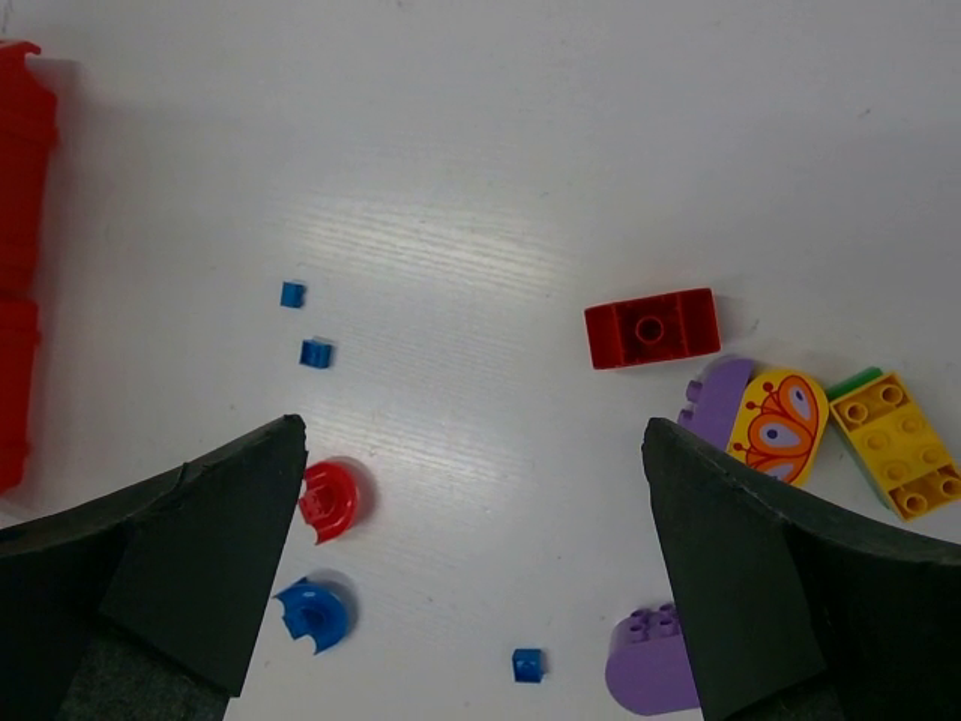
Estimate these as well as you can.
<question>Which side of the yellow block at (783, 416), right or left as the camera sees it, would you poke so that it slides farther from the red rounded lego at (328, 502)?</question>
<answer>Left.</answer>
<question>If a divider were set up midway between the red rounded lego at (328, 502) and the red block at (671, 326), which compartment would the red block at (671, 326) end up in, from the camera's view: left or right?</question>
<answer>Right.</answer>
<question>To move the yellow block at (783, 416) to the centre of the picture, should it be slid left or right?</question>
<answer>Left.</answer>
